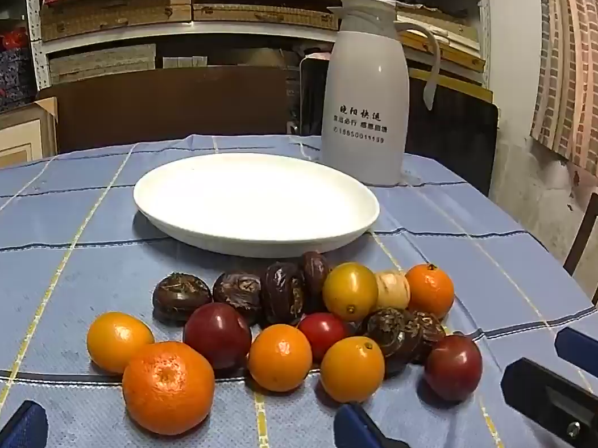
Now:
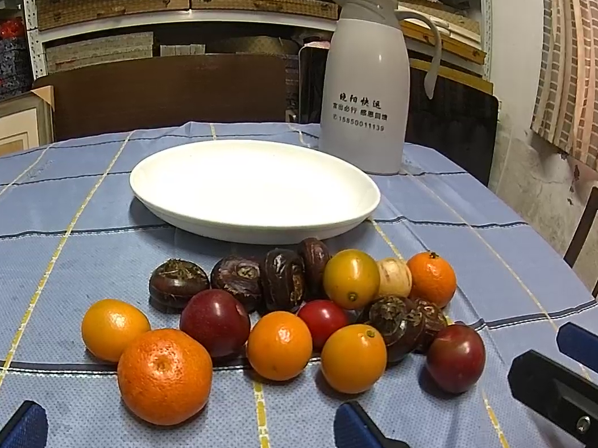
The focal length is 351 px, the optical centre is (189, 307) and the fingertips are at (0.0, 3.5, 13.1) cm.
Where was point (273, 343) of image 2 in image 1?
[274, 355]
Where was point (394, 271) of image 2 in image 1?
[393, 283]
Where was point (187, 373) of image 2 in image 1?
[190, 384]
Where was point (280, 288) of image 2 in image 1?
[280, 301]
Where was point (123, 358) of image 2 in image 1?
[127, 369]
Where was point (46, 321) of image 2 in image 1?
[51, 332]
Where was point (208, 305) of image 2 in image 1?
[210, 318]
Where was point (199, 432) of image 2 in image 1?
[201, 442]
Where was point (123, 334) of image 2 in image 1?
[127, 346]
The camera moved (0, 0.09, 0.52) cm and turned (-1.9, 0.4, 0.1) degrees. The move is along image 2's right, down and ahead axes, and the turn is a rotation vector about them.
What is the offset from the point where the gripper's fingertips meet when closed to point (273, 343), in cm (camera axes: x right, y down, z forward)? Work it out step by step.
In image 1: (274, 355)
Lens distortion: small
Without the rotation = (274, 355) rotated by (1.9, -0.4, -0.1) degrees = (271, 343)
Disparity in x = 271 − 273 = -2 px, too small to triangulate
Estimated depth ≈ 17.4 cm
Right of the camera ≈ 4.3 cm
Down from the camera ≈ 1.9 cm
From the fingertips = (right, down, depth) − fingertips = (4.3, 1.9, 17.4) − (0.0, 3.5, 13.1) = (4.3, -1.6, 4.3) cm
Between the fingers? no
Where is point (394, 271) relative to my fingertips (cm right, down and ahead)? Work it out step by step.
In image 1: (393, 283)
Lens distortion: too large to triangulate
Estimated depth ≈ 20.1 cm
Right of the camera ≈ 13.5 cm
Down from the camera ≈ -2.4 cm
From the fingertips = (right, down, depth) − fingertips = (13.5, -2.4, 20.1) − (0.0, 3.5, 13.1) = (13.5, -5.9, 7.0) cm
Between the fingers? no
